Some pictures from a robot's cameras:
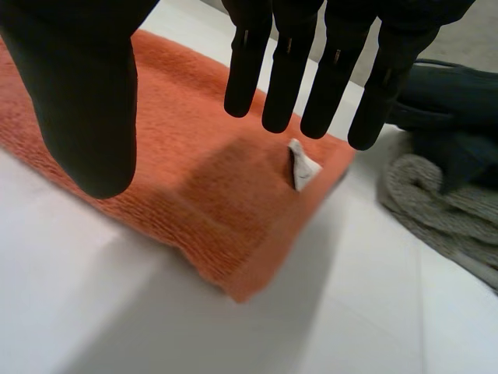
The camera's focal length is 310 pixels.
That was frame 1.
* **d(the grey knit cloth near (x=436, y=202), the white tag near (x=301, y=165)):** 10.2 cm.
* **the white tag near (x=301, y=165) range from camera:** 23.4 cm.
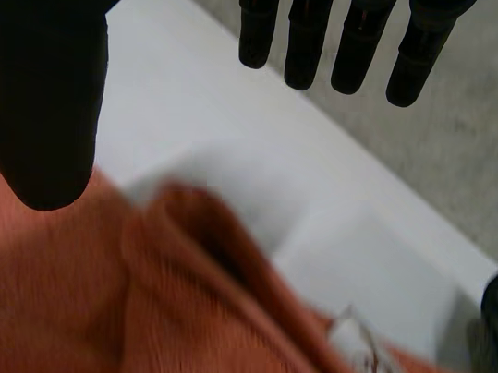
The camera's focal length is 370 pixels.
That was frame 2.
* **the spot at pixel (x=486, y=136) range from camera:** 47.7 cm.
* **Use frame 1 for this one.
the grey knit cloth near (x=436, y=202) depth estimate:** 22.3 cm.
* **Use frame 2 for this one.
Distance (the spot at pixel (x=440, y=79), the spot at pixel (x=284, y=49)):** 22.0 cm.
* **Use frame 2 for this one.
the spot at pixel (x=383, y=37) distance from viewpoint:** 48.3 cm.
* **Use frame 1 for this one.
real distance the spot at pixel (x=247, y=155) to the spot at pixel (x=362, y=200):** 10.3 cm.
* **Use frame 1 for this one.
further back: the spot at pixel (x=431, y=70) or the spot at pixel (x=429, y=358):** The spot at pixel (x=431, y=70).
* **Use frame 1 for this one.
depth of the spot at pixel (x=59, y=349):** 11.6 cm.
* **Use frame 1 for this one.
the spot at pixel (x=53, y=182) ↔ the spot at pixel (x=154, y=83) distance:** 13.4 cm.
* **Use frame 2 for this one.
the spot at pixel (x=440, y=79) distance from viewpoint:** 47.4 cm.
